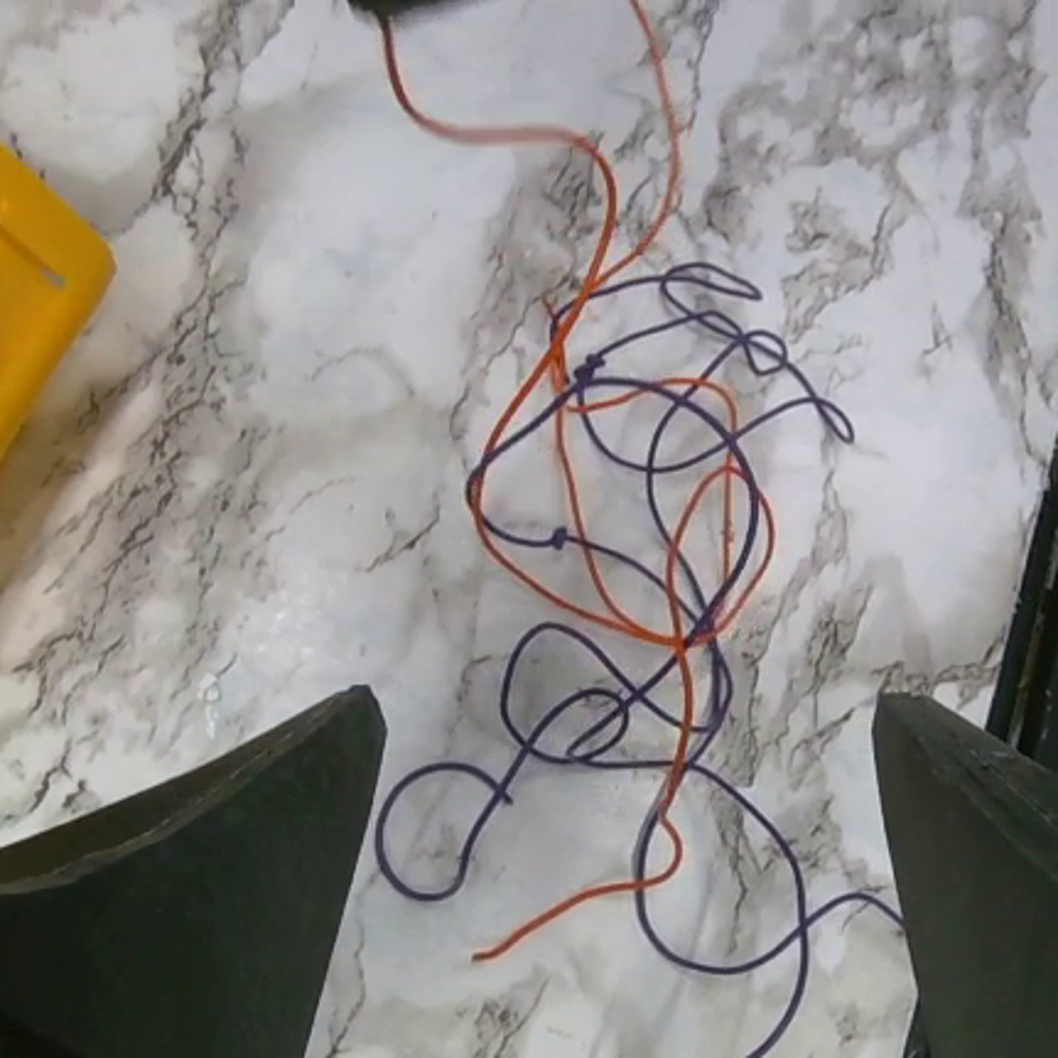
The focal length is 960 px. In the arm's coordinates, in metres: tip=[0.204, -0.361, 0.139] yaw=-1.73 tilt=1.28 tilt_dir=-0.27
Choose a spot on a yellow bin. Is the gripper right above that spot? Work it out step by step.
Yellow bin: at (25, 268)
Going straight down, the gripper lands at: (498, 834)
Error right in the image ≈ -0.121 m
Error up in the image ≈ 0.107 m
Image right, in the arm's axes = (cos(yaw), sin(yaw)) = (cos(-1.73), sin(-1.73)) = (-0.159, -0.987)
Image up, in the arm's axes = (-sin(yaw), cos(yaw)) = (0.987, -0.159)
Move = error right × image right + error up × image up = -0.121 × (-0.159, -0.987) + 0.107 × (0.987, -0.159) = (0.125, 0.102) m
Goal = tip + move = (0.204, -0.361) + (0.125, 0.102) = (0.329, -0.259) m
Distance to move = √(0.125² + 0.102²) = 0.161 m
Lined up (within 0.02 m)? 0.161 ≥ 0.02, so no
